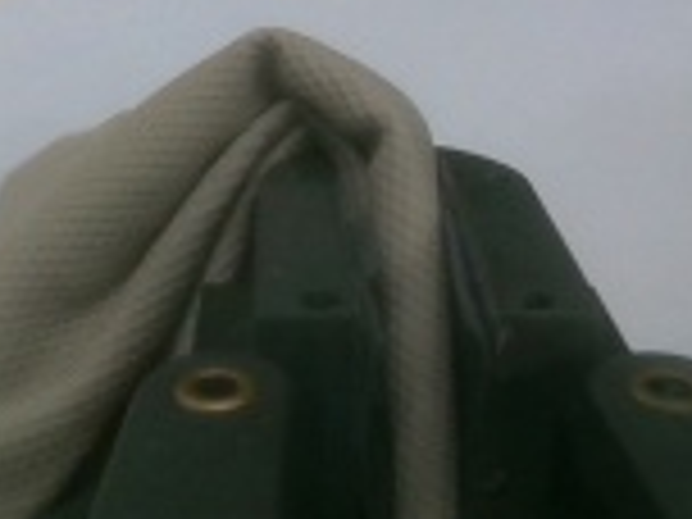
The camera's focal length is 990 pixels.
### Give a pixel on the cloth, and its distance along the optical axis in cm.
(79,243), 10.1 cm

